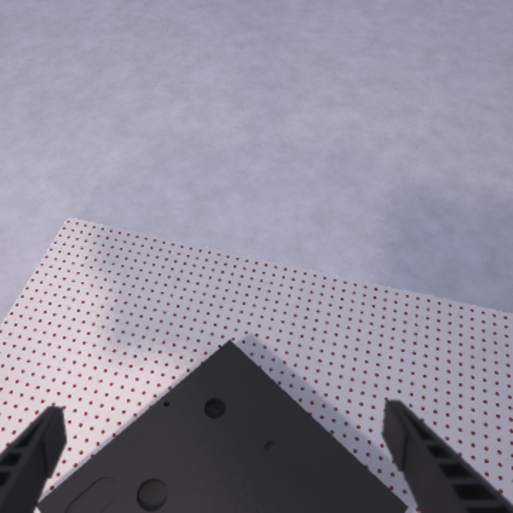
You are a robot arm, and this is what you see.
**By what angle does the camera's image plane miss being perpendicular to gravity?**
around 37°

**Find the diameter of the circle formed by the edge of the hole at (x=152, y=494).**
around 2.5 centimetres

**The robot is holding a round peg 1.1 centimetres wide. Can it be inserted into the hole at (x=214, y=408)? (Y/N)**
Y

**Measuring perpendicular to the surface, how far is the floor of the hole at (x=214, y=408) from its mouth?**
around 1.4 centimetres

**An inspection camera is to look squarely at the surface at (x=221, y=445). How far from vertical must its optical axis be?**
around 0°

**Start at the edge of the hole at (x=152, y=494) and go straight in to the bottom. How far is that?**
around 1.1 centimetres

